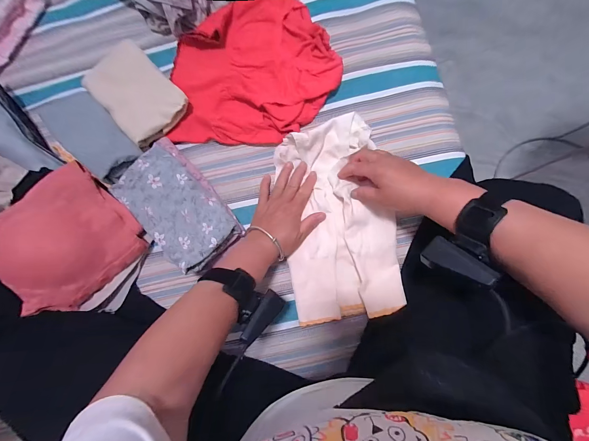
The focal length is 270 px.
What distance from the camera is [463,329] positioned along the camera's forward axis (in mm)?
336

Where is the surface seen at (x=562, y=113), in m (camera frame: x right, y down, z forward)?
(0.973, -0.390, 0.981)

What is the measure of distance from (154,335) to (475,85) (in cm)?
116.9

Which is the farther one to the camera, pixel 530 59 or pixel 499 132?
pixel 530 59

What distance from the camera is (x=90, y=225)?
0.409 meters

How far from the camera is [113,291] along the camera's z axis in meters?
0.433

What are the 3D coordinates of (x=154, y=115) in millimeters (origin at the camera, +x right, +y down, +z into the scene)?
(-231, -173, 447)

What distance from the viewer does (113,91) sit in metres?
0.459

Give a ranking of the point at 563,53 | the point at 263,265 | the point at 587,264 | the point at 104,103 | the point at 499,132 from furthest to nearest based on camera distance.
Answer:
the point at 563,53
the point at 499,132
the point at 104,103
the point at 263,265
the point at 587,264

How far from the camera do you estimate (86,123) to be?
45.3 cm

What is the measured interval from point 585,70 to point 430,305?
1286 mm

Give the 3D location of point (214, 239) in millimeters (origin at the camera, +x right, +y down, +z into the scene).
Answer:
(-116, 27, 392)

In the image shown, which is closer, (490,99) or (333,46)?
(333,46)

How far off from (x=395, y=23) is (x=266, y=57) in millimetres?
233

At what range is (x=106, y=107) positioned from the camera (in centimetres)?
47.0

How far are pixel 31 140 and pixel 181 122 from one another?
0.919 ft

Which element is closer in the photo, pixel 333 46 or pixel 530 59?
pixel 333 46

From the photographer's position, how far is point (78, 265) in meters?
0.408

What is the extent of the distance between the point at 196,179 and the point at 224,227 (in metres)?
0.103

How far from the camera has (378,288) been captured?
40.0 cm

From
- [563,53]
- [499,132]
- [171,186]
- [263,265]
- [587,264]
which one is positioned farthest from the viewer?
[563,53]

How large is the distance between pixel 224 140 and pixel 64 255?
0.297 meters

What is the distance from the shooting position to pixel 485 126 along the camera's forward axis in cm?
90.3
